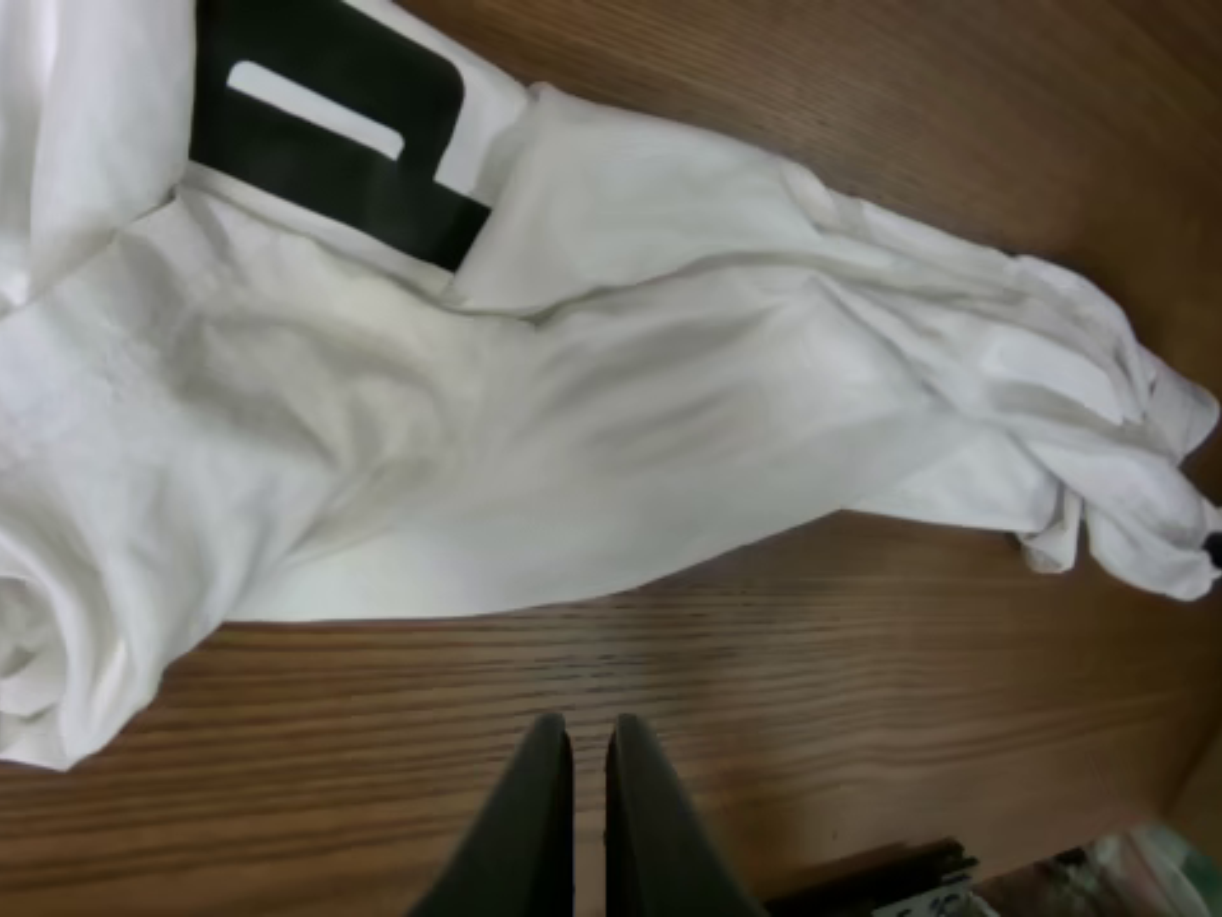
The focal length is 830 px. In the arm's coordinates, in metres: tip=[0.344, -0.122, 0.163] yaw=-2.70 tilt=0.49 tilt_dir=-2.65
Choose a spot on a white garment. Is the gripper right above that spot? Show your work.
White garment: pixel (248, 441)
Where the gripper would land: (332, 381)
Gap right in the image ≈ -0.024 m
Gap up in the image ≈ -0.005 m
Image right, in the arm's axes = (cos(yaw), sin(yaw)) = (cos(-2.70), sin(-2.70)) = (-0.904, -0.427)
Image up, in the arm's axes = (-sin(yaw), cos(yaw)) = (0.427, -0.904)
Move = gap right × image right + gap up × image up = -0.024 × (-0.904, -0.427) + (-0.005) × (0.427, -0.904) = (0.020, 0.015) m
Target = tip + move = (0.344, -0.122) + (0.020, 0.015) = (0.364, -0.107) m
Distance to move = √(0.020² + 0.015²) = 0.025 m
Lined up (within 0.02 m)? 0.025 ≥ 0.02, so no
